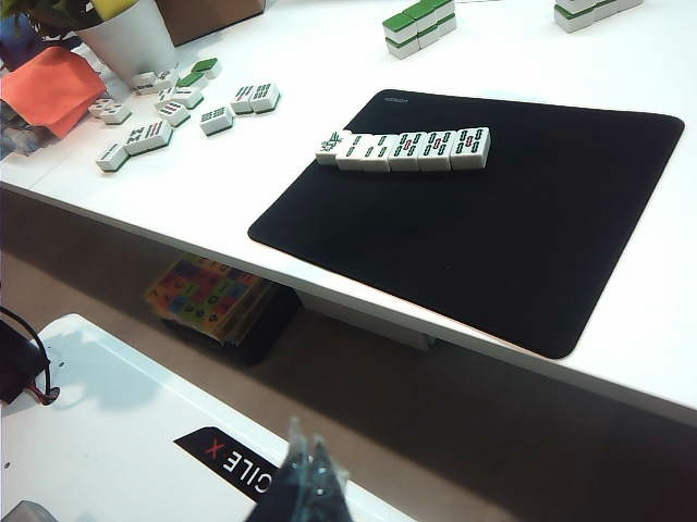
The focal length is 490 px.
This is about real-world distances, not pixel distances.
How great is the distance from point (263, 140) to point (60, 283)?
1.657 metres

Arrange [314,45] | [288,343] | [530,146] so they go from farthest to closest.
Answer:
[288,343] > [314,45] > [530,146]

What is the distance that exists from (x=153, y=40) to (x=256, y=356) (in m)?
0.833

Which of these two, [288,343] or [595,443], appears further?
[288,343]

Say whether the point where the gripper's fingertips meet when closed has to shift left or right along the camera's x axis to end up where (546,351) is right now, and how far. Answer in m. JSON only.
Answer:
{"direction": "right", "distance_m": 0.148}

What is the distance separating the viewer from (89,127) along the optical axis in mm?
927

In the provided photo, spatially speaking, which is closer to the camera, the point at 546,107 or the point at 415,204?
the point at 415,204

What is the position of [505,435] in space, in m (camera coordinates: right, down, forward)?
(0.325, 0.380, 1.072)

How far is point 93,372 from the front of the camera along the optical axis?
47.6 cm

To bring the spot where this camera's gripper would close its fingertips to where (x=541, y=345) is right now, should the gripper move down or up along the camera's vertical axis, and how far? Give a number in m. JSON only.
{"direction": "down", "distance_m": 0.026}

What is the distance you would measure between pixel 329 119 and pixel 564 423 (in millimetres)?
813

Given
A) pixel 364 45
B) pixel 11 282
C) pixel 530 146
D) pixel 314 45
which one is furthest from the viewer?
pixel 11 282

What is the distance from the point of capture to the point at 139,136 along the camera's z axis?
773 millimetres

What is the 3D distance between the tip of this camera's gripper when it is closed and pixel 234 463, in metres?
0.294

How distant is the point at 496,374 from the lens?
1.168 metres

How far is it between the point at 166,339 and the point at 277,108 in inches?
42.40

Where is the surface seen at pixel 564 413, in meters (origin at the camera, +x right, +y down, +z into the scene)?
(0.449, 0.331, 1.066)

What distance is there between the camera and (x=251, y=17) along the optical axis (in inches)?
40.96

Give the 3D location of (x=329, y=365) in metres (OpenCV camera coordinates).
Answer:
(-0.068, 0.285, 1.325)

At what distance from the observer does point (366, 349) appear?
52.10 inches

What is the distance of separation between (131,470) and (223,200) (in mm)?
337

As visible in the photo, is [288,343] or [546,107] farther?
[288,343]

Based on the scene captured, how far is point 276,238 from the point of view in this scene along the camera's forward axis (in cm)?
54.2

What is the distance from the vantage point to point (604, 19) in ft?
2.045

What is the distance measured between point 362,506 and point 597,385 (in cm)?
18.2

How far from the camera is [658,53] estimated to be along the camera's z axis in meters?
0.546

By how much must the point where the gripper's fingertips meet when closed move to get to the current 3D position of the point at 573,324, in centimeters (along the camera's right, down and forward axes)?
(17.1, 1.1, 27.3)
